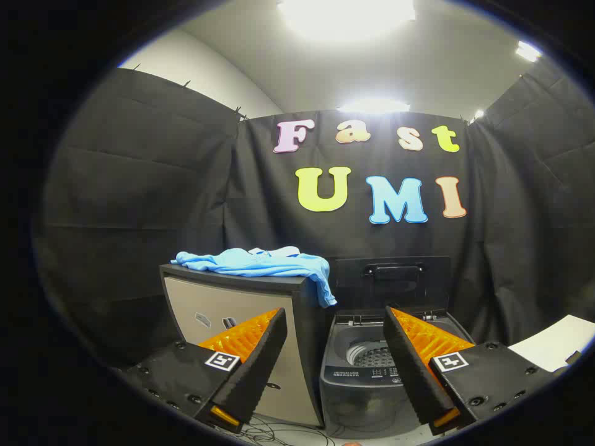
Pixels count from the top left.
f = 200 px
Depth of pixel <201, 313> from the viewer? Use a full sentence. The estimated depth of pixel <201, 313> from the camera is 41.6 cm.
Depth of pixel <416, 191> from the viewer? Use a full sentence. The estimated depth of pixel <416, 191> from the camera is 101.0 cm.
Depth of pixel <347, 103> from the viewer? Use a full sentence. The estimated depth of pixel <347, 103> from the camera is 243.9 cm.
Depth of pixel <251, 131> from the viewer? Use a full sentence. The estimated depth of pixel <251, 131> from the camera is 132.2 cm.
